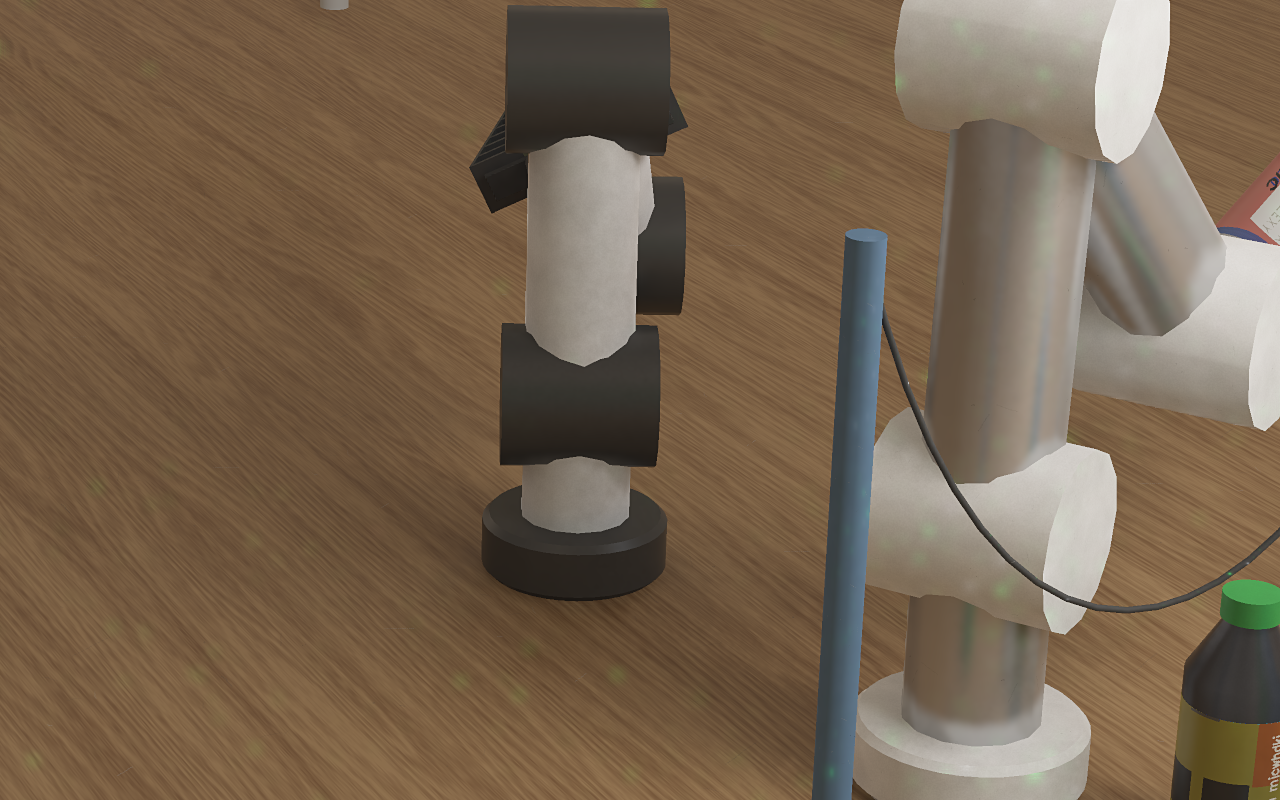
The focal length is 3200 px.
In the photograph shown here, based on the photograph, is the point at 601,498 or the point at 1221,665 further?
the point at 601,498

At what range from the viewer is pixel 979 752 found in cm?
162.6

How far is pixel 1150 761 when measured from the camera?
66.92 inches

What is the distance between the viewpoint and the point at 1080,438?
2137mm

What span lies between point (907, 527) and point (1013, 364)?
3.95 inches

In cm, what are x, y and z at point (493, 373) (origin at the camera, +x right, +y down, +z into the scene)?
(-10.1, -1.8, 221.5)

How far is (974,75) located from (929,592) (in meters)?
0.269

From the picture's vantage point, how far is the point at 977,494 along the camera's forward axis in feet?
5.192

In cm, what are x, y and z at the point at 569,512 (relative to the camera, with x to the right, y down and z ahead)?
(-4.1, 6.6, 186.7)

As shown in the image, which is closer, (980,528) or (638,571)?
(980,528)

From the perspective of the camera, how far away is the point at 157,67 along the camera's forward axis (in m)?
2.930

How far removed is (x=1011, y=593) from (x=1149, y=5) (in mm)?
295

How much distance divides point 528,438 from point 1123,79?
468mm

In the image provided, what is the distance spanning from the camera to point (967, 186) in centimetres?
154.9

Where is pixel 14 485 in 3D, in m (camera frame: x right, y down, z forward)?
(-0.390, 0.053, 2.000)

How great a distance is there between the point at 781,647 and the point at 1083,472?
0.289 metres

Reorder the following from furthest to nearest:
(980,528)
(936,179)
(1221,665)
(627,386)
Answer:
(936,179) > (627,386) > (1221,665) > (980,528)

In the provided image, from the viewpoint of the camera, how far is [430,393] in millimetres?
2174

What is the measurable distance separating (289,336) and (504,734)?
0.634 meters

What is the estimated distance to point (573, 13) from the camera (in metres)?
1.805

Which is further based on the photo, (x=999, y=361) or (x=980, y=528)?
(x=999, y=361)

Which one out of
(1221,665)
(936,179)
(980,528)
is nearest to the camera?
(980,528)

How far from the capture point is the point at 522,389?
1.831 metres
